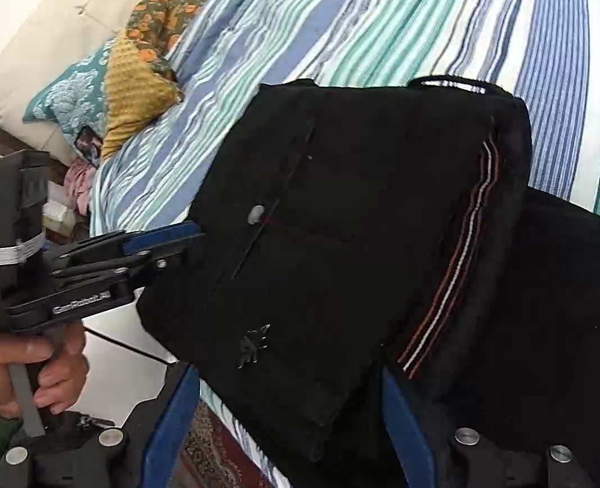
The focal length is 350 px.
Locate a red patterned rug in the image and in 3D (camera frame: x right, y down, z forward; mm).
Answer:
(235,471), at (-164, 582, 737)

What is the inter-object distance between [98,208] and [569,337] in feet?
2.46

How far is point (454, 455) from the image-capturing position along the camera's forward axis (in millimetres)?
64

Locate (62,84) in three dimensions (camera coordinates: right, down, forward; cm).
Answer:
(-65.0, -46.8, 72.1)

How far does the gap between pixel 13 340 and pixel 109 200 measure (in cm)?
52.8

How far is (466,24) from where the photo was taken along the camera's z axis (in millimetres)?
232

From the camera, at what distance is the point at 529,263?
123 millimetres

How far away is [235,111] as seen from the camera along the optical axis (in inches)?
16.54

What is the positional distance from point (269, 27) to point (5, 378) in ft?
1.89

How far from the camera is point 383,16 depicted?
1.034 feet

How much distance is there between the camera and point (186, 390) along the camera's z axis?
9.4 centimetres

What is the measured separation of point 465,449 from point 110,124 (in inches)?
33.64

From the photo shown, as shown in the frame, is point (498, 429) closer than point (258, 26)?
Yes

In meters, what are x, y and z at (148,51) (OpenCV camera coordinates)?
(-0.307, -0.414, 0.593)

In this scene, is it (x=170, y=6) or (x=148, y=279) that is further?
(x=170, y=6)

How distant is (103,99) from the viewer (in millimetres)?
734

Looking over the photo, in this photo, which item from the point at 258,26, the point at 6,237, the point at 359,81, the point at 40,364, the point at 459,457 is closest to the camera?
the point at 459,457

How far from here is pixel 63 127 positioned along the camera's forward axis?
0.78 metres
